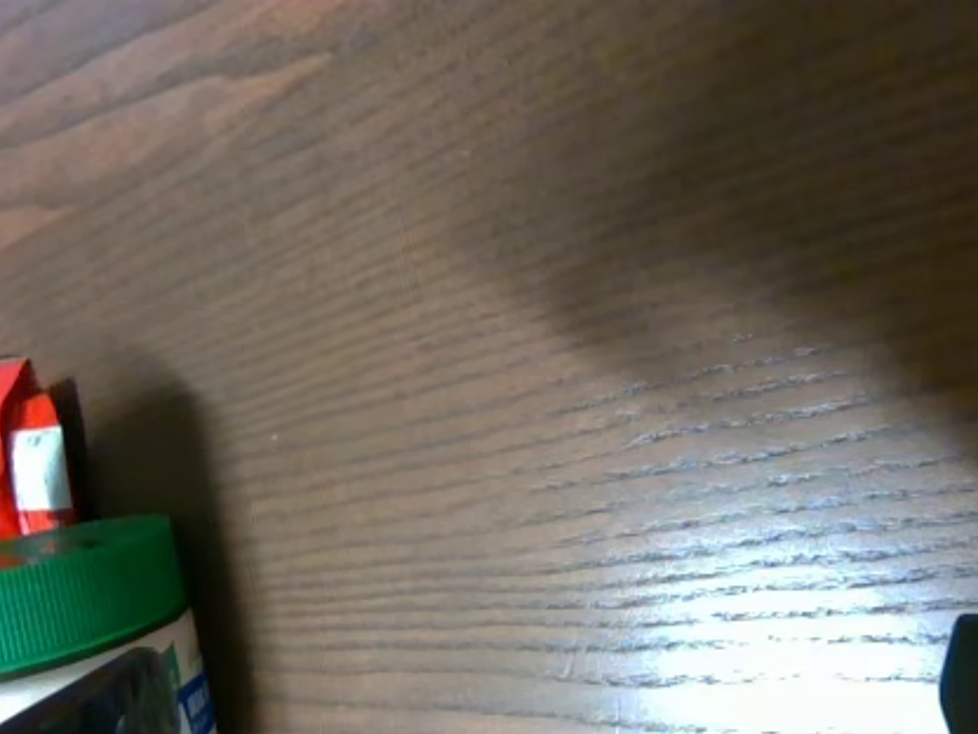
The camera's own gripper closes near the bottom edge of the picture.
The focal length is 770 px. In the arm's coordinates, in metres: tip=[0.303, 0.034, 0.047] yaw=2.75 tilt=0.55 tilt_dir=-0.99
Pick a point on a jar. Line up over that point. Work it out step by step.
Jar: at (10, 615)
Going straight down, the gripper lands at: (681, 563)
Error right in the picture ≈ -0.135 m
Error up in the picture ≈ -0.018 m
Picture right, in the arm's axes = (cos(yaw), sin(yaw)) = (cos(2.75), sin(2.75)) = (-0.924, 0.382)
Picture up, in the arm's axes = (-sin(yaw), cos(yaw)) = (-0.382, -0.924)
Move = error right · picture right + error up · picture up = -0.135 · (-0.924, 0.382) + (-0.018) · (-0.382, -0.924) = (0.132, -0.035) m
Goal = tip + move = (0.303, 0.034) + (0.132, -0.035) = (0.435, -0.001) m
Distance to move = √(0.132² + (-0.035)²) = 0.137 m
Lined up to begin with (within 0.02 m)? 0.137 ≥ 0.02, so no
